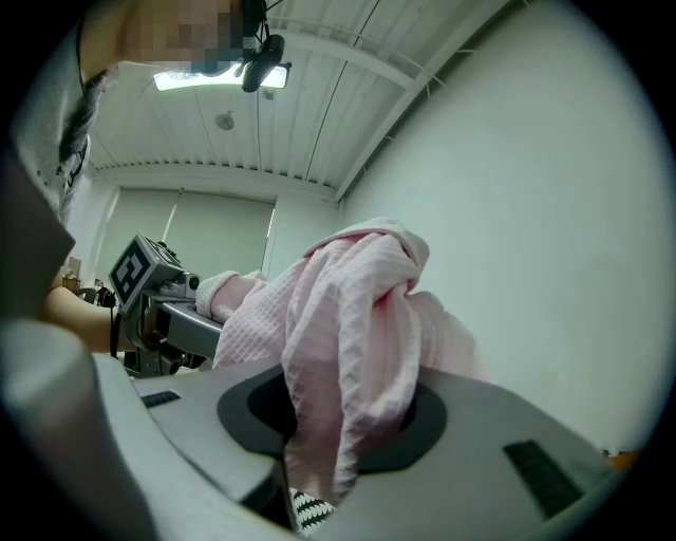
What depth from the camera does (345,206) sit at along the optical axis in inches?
87.09

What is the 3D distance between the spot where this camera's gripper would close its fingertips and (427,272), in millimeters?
825

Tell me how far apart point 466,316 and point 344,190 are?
83.16 inches

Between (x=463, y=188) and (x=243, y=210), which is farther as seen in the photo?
(x=243, y=210)

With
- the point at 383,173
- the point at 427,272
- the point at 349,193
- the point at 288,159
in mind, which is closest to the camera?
the point at 427,272

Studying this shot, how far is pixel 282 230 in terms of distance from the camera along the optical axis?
6.711ft

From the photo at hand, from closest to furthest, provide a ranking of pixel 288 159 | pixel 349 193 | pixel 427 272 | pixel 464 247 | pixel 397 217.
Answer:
pixel 464 247 → pixel 427 272 → pixel 397 217 → pixel 288 159 → pixel 349 193

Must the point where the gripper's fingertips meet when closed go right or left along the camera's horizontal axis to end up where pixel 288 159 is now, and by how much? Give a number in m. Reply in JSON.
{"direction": "left", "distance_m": 0.645}

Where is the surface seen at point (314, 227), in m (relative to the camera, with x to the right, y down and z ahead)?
(-0.345, -0.572, 2.183)

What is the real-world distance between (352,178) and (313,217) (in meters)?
0.761

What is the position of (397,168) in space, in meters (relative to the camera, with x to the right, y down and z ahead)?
(0.494, -0.839, 1.168)

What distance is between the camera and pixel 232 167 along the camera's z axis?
6.101ft

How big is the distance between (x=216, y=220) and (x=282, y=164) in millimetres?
1260

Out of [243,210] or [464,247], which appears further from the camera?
[243,210]

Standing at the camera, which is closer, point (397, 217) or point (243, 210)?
point (397, 217)

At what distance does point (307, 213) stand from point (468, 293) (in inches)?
83.16

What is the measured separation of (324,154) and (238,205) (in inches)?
57.75

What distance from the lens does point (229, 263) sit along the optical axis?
1926mm

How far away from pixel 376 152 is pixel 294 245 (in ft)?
5.008

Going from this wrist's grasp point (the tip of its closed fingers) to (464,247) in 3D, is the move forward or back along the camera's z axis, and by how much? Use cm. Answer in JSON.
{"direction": "forward", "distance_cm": 48.9}

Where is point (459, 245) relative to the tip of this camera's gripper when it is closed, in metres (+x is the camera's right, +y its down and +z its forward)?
(0.556, -0.156, 0.512)

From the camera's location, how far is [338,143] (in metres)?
1.522

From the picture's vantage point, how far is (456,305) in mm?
578

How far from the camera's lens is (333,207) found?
92.18 inches

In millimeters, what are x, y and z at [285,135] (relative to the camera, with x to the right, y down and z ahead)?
(-592, -1480, 1429)

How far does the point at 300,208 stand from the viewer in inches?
85.71

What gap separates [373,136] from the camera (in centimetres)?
124.9
